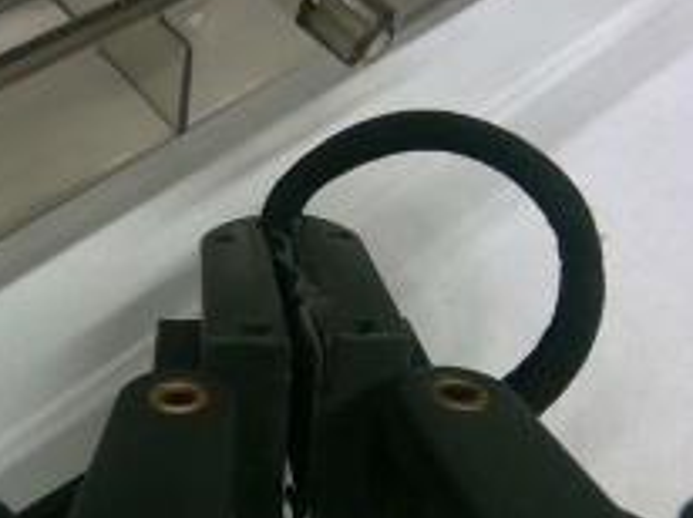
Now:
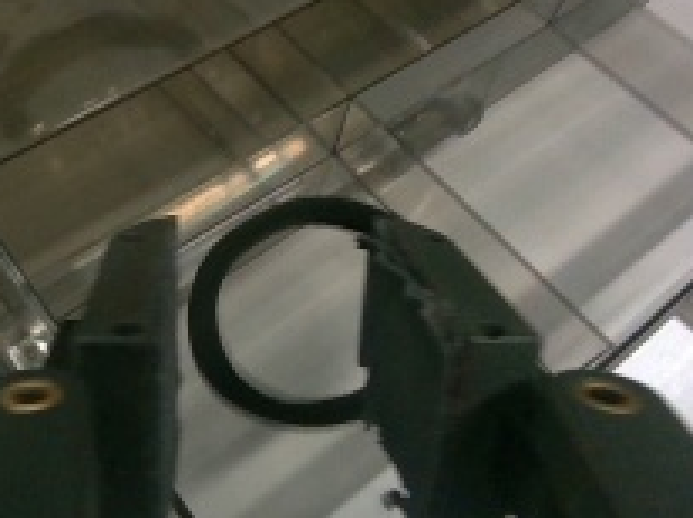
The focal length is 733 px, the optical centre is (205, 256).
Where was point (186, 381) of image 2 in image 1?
out of view
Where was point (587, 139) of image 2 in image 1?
out of view
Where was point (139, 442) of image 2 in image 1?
on the gripper
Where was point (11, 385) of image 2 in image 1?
on the gripper
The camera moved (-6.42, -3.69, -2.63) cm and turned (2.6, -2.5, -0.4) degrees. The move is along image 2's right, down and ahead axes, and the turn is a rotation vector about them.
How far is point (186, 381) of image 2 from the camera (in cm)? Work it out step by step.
In image 1: out of view, so can't triangulate
Depth by eye ≈ 16.6 cm
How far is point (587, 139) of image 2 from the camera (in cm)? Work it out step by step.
In image 1: out of view, so can't triangulate
Depth by eye ≈ 20.8 cm
